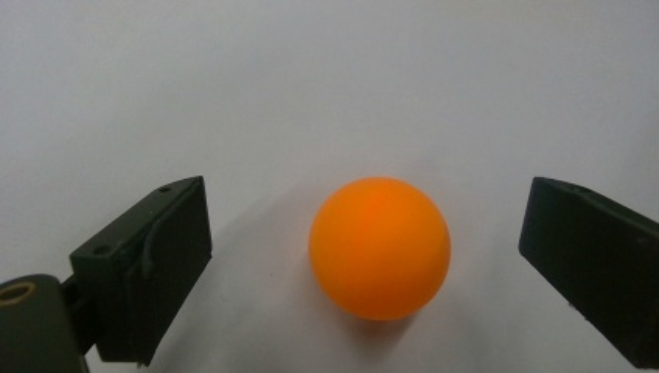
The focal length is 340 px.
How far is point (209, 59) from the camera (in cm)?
14.9
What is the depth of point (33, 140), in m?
0.122
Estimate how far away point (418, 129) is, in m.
0.147
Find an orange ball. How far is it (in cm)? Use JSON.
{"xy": [378, 238], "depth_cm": 8.7}
